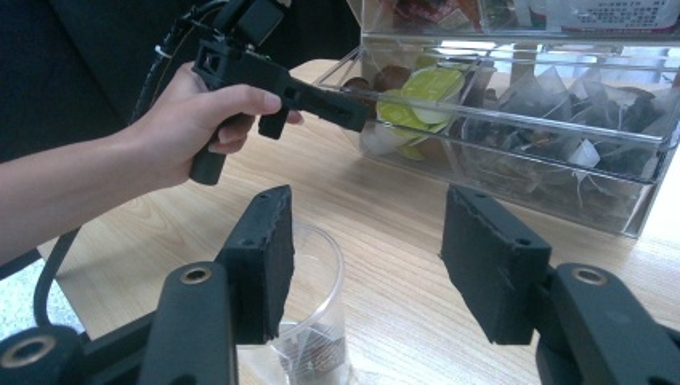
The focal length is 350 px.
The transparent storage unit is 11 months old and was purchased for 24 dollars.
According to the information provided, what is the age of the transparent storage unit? 11 months
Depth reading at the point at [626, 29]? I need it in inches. 8.4 inches.
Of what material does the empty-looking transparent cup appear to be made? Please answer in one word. Plastic
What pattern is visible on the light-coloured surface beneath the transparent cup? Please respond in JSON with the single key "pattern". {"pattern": "wood grain"}
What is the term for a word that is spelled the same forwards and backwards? A palindrome
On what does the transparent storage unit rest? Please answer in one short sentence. It rests on a light-coloured wooden table.
